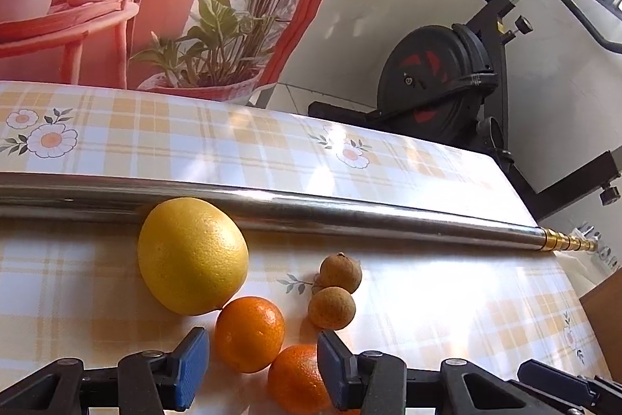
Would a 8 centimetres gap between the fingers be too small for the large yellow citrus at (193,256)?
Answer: No
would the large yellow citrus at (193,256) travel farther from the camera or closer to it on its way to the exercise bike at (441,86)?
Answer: Farther
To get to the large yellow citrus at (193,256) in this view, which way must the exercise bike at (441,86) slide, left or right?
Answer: Left
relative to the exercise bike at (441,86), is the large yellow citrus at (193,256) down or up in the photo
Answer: Down
